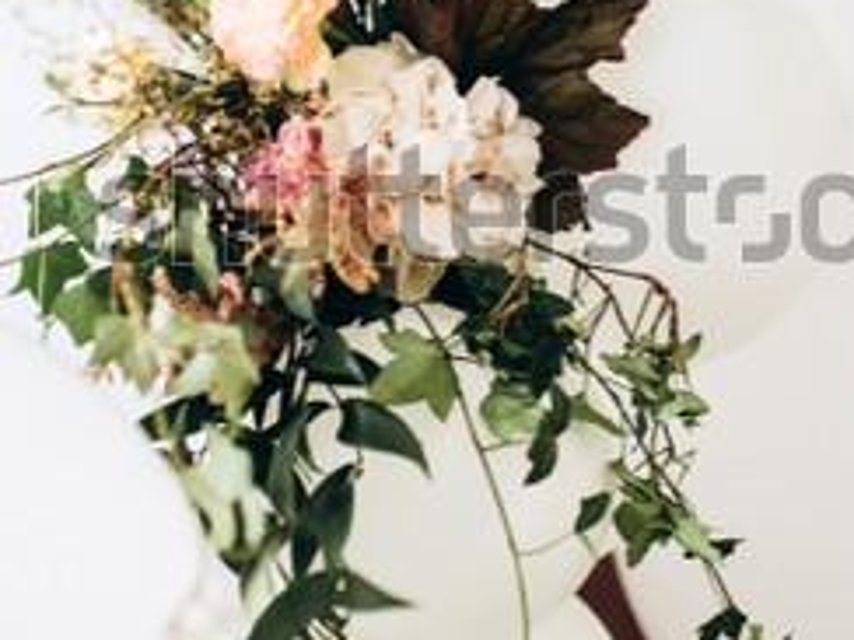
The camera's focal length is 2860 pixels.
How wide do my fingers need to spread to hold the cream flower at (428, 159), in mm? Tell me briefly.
Measured across, the cream flower at (428, 159) comes to 116 millimeters.
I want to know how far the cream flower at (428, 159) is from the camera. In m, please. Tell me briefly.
Looking through the camera, the cream flower at (428, 159) is about 1.333 meters away.
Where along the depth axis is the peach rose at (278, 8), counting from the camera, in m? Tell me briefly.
In camera coordinates, the peach rose at (278, 8) has a depth of 1.314 meters.
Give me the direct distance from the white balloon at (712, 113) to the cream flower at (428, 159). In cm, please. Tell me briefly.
Between the white balloon at (712, 113) and the cream flower at (428, 159), the distance is 17.7 centimeters.
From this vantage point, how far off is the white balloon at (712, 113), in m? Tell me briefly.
Looking through the camera, the white balloon at (712, 113) is about 1.440 meters away.
